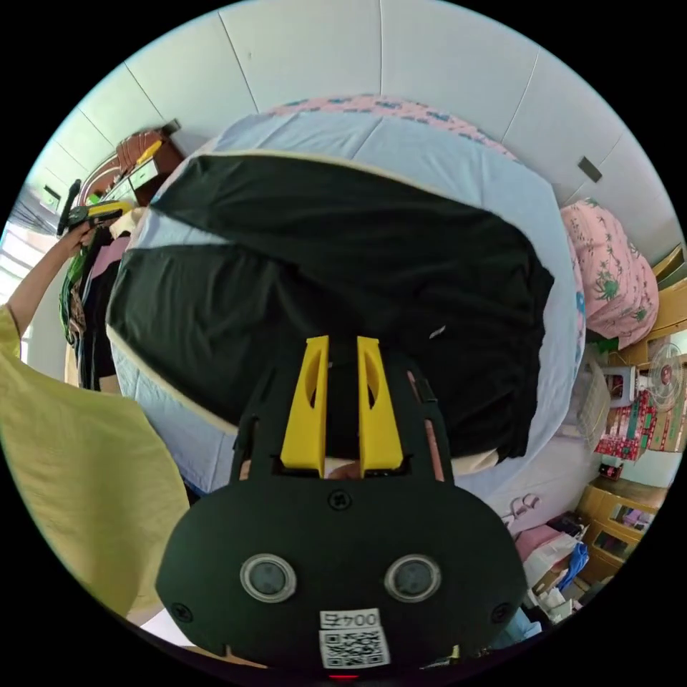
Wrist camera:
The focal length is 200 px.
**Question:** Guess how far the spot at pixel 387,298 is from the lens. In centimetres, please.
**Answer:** 22.9 cm

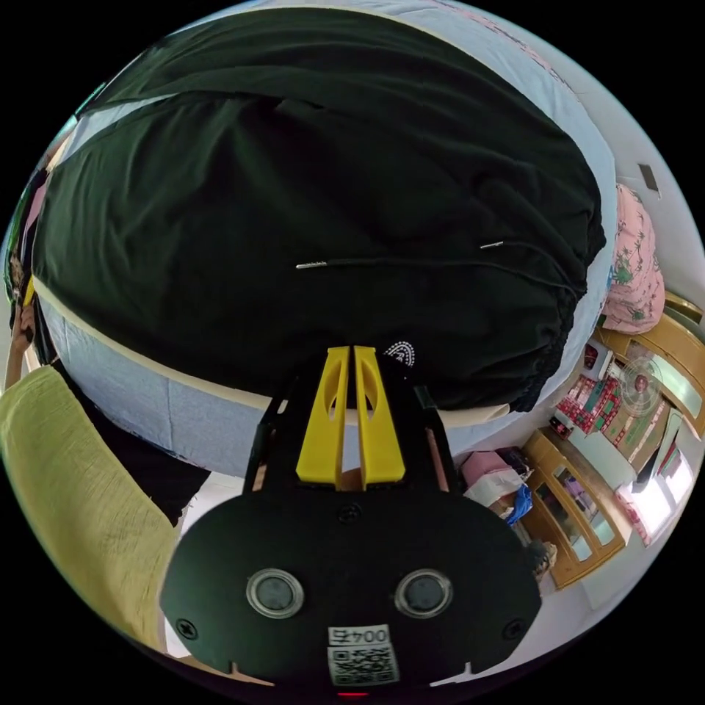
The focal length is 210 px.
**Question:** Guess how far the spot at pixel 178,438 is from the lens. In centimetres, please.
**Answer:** 18.6 cm

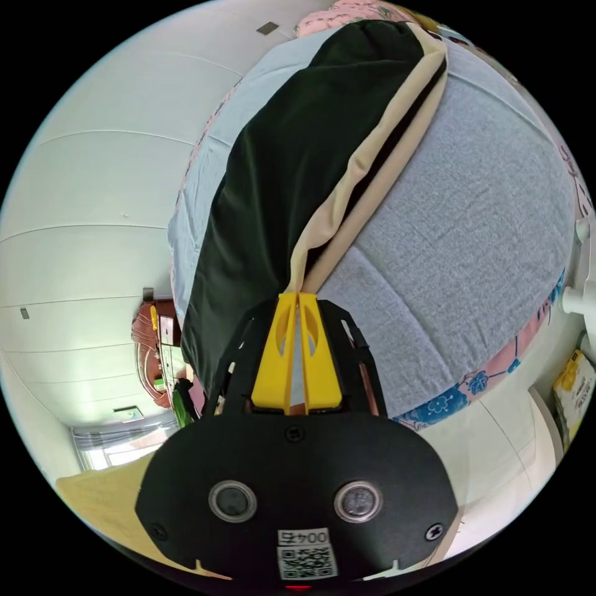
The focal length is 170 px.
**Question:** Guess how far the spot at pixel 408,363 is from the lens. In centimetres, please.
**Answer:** 13.1 cm

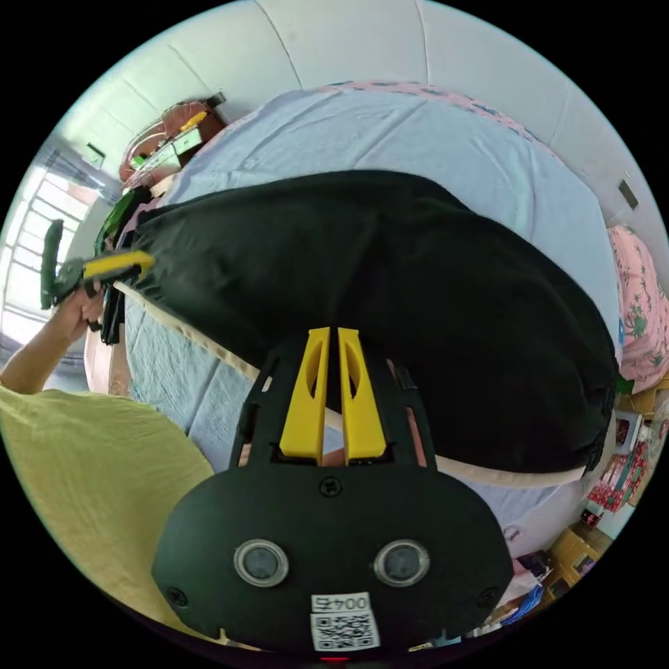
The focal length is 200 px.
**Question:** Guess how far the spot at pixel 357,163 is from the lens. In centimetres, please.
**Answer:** 21.2 cm

